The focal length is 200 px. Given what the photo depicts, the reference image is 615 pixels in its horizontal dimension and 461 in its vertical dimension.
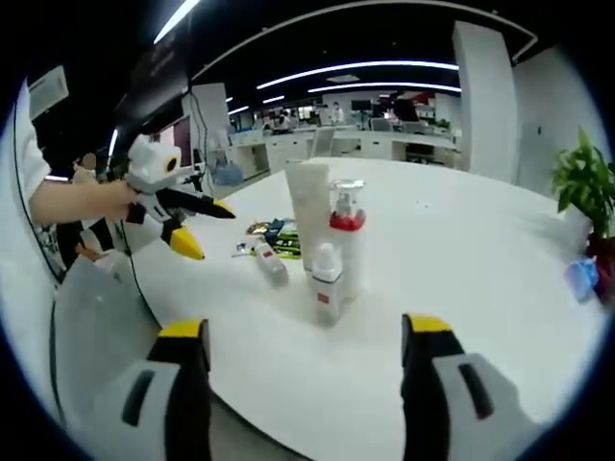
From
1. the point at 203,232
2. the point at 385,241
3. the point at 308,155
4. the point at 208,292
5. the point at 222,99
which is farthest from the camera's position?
the point at 222,99

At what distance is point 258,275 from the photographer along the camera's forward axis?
1.146ft

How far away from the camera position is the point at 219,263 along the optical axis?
1.278ft

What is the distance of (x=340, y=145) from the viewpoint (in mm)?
4280

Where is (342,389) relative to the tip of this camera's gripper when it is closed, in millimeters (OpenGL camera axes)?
(29, -117, -36)

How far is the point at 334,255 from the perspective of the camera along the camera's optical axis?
20.4 cm

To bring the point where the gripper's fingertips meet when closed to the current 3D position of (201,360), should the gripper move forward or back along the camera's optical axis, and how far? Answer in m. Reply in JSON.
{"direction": "back", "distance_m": 0.062}

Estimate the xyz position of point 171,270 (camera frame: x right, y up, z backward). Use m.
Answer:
(-0.308, -0.094, -0.383)

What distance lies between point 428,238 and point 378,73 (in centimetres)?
607.3

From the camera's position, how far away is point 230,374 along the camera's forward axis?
0.187 meters

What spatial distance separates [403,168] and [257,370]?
38.02 inches

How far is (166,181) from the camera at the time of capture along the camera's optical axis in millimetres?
246

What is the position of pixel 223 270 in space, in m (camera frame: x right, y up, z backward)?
(-0.162, -0.081, -0.370)

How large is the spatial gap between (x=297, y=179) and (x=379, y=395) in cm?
26.8

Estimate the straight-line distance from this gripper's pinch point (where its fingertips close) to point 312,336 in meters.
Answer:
0.132

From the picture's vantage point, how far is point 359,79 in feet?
14.635

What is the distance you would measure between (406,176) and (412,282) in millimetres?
616

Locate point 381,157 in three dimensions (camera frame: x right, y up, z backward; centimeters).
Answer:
(89.4, 84.5, -216.2)

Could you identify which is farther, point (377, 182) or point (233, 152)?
point (233, 152)

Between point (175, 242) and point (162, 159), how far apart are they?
0.118m

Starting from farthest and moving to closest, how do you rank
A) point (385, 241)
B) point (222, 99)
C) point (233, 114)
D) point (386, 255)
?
point (233, 114) > point (222, 99) > point (385, 241) > point (386, 255)

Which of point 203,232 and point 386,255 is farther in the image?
point 203,232

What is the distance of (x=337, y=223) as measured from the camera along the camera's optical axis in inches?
8.84

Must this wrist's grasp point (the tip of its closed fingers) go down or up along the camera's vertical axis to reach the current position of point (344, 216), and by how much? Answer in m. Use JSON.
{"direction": "up", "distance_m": 0.070}

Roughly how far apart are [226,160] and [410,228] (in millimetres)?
4002

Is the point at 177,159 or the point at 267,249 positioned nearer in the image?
the point at 177,159

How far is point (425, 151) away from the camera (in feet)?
8.902
